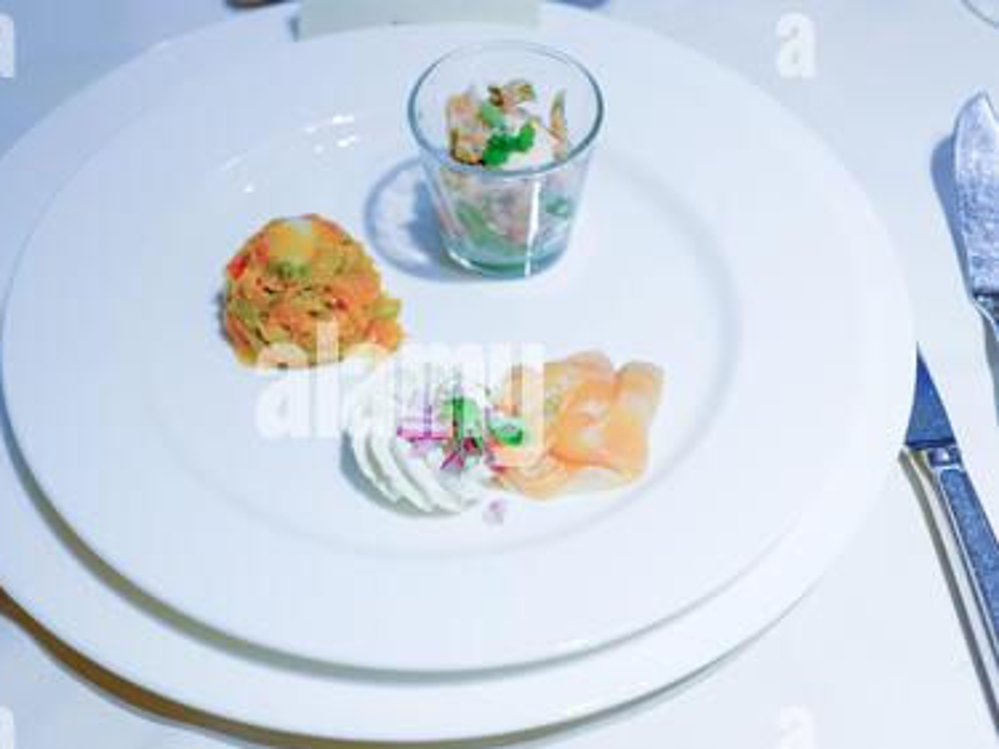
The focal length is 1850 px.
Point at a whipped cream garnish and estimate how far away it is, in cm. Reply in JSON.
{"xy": [422, 438], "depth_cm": 54.7}
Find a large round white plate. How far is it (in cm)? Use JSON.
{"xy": [624, 291], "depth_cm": 60.5}
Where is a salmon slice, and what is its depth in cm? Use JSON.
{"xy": [579, 425], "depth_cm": 55.6}
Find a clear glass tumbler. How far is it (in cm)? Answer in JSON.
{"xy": [499, 195], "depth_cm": 59.8}
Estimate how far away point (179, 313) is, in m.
0.605
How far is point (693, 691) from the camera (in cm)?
53.0
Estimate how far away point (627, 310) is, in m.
0.600
